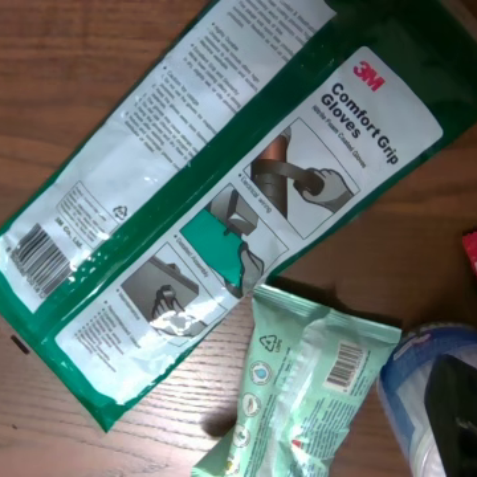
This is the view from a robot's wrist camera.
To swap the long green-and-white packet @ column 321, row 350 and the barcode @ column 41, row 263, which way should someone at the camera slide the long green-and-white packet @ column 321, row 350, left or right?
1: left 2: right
1: left
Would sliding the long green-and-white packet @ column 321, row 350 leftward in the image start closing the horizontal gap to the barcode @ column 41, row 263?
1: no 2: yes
2: yes
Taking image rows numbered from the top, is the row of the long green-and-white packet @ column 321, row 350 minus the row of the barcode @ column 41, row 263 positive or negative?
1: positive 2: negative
1: positive
